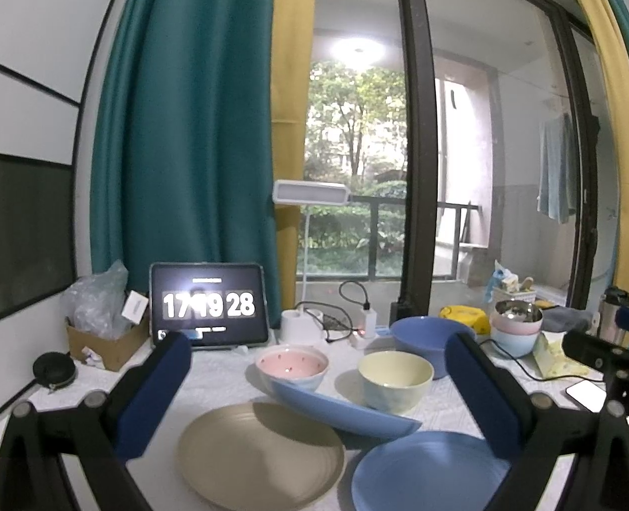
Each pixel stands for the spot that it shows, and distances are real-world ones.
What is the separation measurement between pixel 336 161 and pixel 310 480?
0.72 m

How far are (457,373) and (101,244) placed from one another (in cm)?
68.9

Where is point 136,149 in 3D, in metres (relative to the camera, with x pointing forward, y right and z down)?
(0.561, -0.391, -0.231)

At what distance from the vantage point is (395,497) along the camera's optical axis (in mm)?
242

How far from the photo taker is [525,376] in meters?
0.46

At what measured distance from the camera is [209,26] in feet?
1.69

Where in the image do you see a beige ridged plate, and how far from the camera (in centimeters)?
(263, 456), 30.9 centimeters

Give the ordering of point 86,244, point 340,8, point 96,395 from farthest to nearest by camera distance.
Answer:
point 340,8 → point 86,244 → point 96,395

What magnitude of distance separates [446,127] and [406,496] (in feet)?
2.94

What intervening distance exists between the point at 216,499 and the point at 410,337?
1.531 feet

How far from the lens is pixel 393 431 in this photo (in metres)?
0.26

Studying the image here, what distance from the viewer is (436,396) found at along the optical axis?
44.4 cm

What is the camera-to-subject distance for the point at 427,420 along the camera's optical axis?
15.04 inches

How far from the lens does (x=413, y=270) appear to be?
815mm

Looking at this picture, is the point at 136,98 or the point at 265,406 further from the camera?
the point at 136,98

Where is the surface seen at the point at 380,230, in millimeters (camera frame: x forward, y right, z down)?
(847, 186, -71)

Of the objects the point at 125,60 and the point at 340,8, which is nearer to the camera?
the point at 125,60

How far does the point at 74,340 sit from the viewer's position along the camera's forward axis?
0.41 meters
